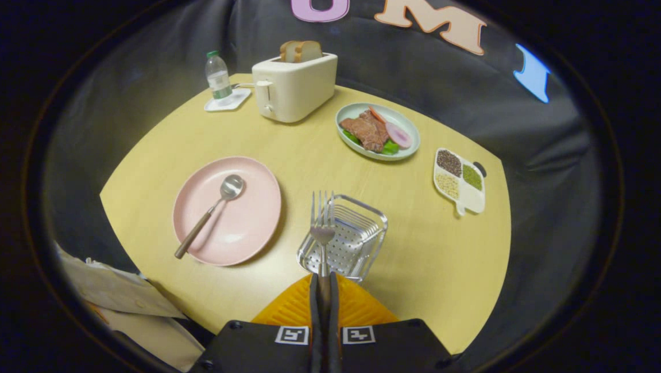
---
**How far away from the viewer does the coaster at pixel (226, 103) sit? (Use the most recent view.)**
18.4 in.

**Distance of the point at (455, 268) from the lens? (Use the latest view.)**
10.6 in.

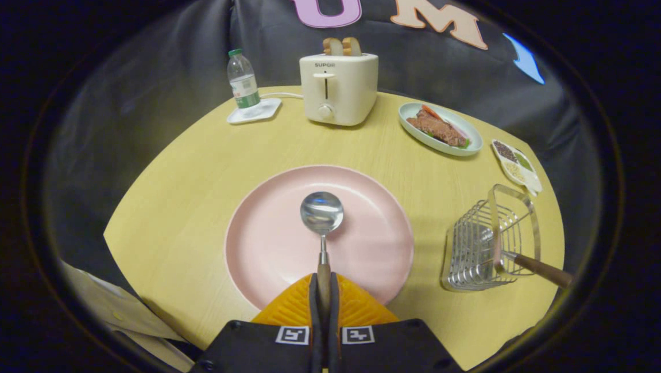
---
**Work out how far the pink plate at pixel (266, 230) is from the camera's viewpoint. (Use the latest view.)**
8.6 in.

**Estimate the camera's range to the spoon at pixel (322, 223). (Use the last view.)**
7.5 in.

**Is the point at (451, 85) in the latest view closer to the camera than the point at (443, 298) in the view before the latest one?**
No.

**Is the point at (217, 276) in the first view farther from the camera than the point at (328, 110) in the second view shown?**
No.

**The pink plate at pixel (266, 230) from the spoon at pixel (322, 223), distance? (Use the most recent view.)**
3.1 in.

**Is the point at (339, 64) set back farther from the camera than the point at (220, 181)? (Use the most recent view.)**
No.

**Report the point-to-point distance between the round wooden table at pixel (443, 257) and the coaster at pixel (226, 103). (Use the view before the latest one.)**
28.5 in.

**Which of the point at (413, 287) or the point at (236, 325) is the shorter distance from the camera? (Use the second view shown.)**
The point at (236, 325).

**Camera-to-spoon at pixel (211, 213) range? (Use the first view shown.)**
10.7 in.

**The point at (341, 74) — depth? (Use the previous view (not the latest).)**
23.1 in.

